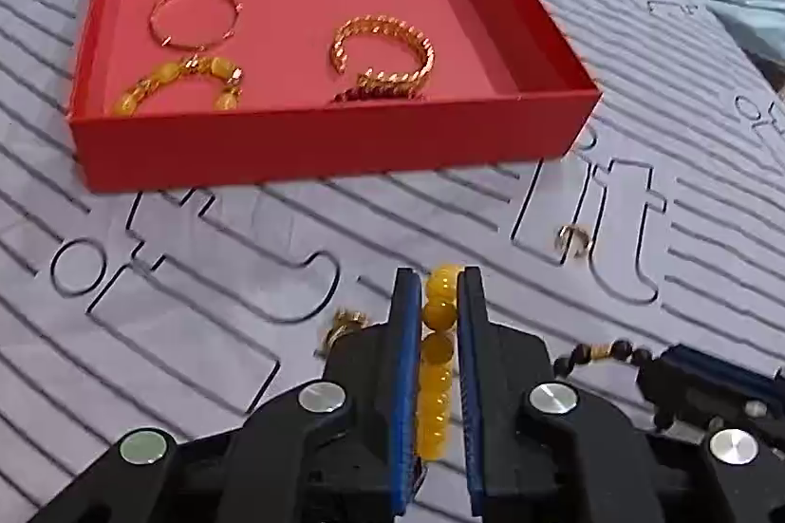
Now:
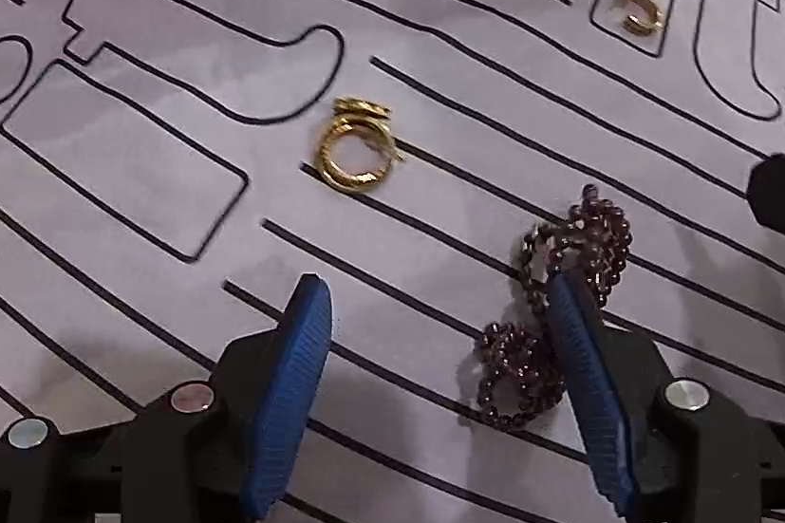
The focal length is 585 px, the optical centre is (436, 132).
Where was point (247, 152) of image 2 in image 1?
[276, 343]
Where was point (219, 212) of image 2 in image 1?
[261, 383]
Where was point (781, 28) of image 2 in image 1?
[665, 226]
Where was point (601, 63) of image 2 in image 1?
[518, 272]
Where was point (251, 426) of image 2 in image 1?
on the gripper
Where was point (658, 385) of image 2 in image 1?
on the gripper
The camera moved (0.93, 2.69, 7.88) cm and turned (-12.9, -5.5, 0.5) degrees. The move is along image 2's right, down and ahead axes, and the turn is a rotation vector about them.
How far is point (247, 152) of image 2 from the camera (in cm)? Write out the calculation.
Match in image 1: (276, 343)
Lens distortion: too large to triangulate
Depth by eye ≈ 14.5 cm
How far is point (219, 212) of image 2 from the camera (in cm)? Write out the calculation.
Match in image 1: (261, 383)
Lens distortion: too large to triangulate
Depth by eye ≈ 13.6 cm
